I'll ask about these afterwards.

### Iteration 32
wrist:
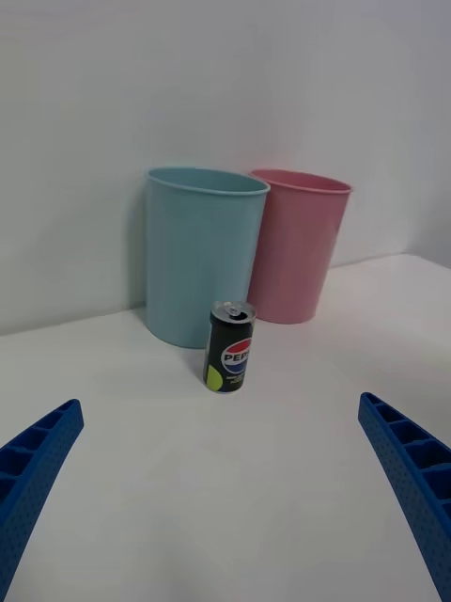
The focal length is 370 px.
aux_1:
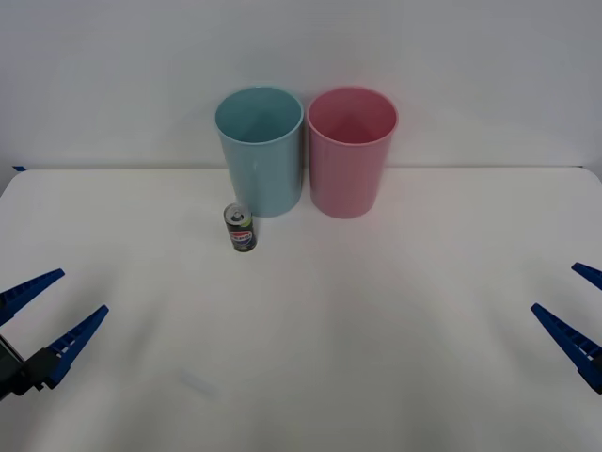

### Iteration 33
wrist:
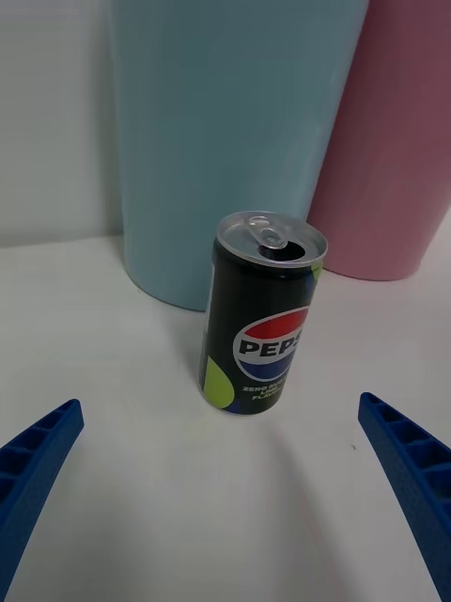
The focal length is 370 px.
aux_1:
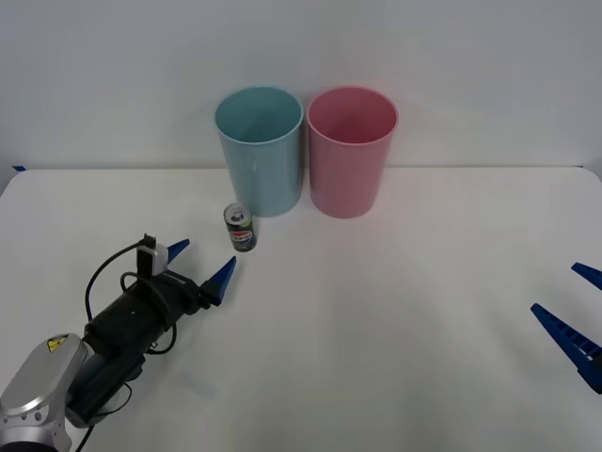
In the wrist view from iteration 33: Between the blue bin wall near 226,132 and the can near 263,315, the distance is 11.2 cm.
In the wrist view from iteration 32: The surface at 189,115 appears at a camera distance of 51.9 cm.
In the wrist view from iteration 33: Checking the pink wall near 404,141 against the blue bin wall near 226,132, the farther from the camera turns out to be the pink wall.
